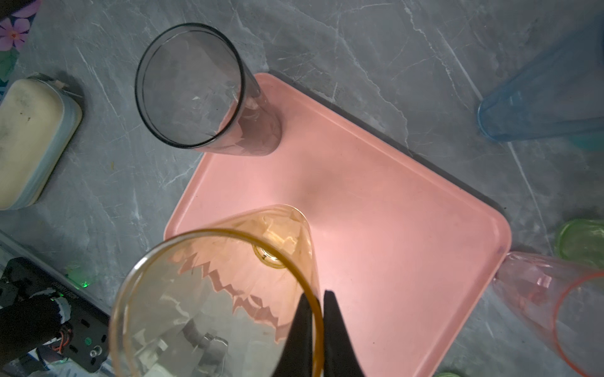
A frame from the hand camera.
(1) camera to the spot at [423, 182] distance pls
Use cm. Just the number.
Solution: 26.5
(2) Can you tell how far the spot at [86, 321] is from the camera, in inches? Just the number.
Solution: 11.9
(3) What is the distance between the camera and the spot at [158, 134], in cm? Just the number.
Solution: 14.9
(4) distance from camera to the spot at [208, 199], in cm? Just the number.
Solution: 29.4
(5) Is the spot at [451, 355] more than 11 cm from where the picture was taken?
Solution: Yes.
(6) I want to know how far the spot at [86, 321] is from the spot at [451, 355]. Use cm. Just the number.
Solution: 49.9
